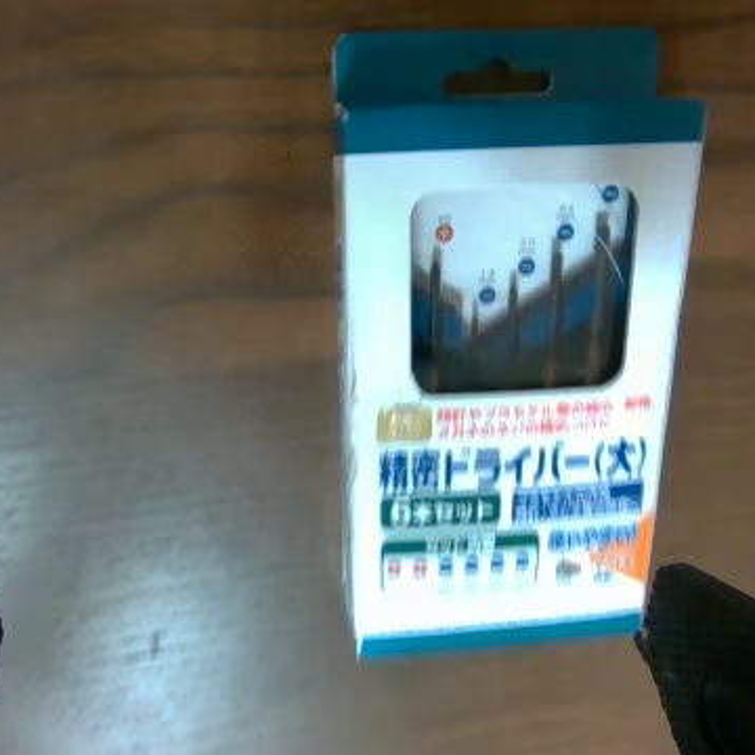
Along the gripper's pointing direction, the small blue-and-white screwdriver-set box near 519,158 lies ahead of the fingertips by 7 centimeters.
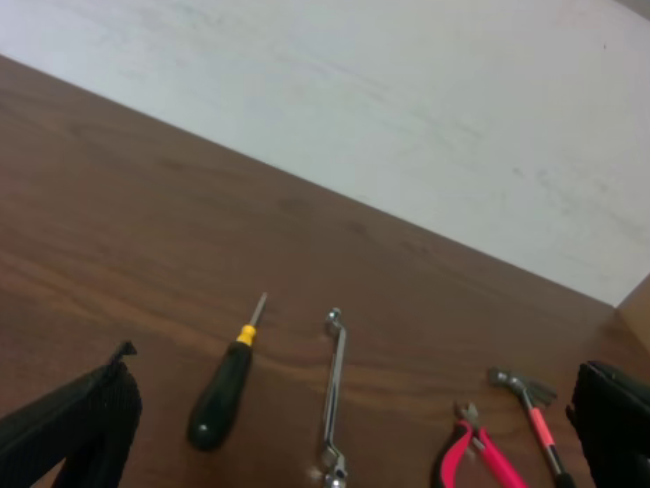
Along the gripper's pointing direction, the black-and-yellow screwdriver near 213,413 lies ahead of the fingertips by 12 centimeters.
